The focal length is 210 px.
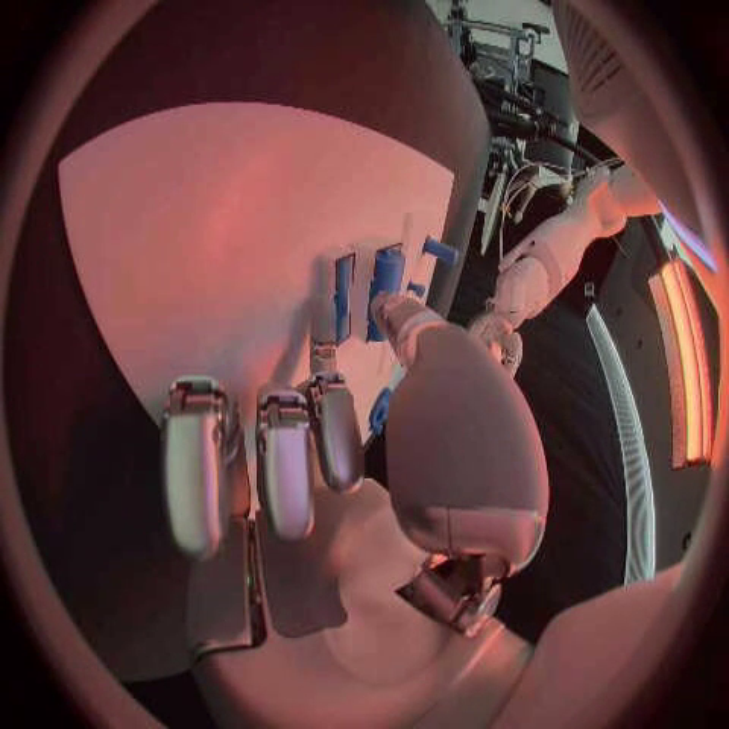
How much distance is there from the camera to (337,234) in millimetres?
124

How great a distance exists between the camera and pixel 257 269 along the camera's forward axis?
90 millimetres

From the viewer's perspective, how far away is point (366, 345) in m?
0.224

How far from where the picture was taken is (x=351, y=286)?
0.461 ft

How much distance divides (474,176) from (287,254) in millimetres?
526

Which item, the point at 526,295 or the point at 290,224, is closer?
the point at 290,224

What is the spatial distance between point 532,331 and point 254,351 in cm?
208.2

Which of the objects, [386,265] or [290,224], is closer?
[290,224]

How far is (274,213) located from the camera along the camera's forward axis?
0.084 meters

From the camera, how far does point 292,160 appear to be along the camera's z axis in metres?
0.078

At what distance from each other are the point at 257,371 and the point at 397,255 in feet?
0.388

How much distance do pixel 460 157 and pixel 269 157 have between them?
0.344m

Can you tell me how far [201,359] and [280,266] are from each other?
5.5cm

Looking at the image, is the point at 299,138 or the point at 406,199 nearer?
the point at 299,138

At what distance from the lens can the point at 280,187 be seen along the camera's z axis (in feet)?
0.263

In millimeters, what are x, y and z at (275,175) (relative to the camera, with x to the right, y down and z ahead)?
(-39, -70, 76)

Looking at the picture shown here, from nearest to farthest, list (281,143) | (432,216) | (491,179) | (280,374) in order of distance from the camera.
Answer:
1. (281,143)
2. (280,374)
3. (432,216)
4. (491,179)

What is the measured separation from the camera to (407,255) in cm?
21.6

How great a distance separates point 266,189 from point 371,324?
0.117m

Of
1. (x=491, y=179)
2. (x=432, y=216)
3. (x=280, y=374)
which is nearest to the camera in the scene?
(x=280, y=374)

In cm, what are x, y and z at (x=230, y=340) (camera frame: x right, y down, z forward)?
(-6.5, -0.9, 9.1)

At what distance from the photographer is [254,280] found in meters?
0.091

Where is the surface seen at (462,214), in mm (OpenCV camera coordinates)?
(239, -276, 394)
